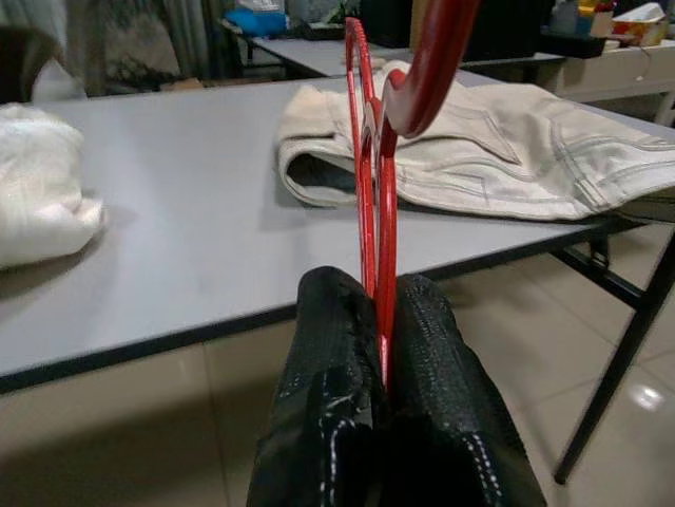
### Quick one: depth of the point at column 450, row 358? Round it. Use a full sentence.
Along the camera's viewing axis, the point at column 450, row 358 is 6 cm out.

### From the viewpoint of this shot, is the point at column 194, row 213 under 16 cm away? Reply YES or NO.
NO

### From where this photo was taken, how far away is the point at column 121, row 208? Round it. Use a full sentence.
From the lens, the point at column 121, row 208 is about 40 cm away.

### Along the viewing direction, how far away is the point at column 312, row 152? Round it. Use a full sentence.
From the viewpoint of this photo, the point at column 312, row 152 is 38 cm away.

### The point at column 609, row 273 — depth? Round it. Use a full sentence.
The depth of the point at column 609, row 273 is 69 cm.

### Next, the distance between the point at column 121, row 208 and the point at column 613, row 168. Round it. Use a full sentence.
The point at column 613, row 168 lies at a distance from the point at column 121, row 208 of about 46 cm.

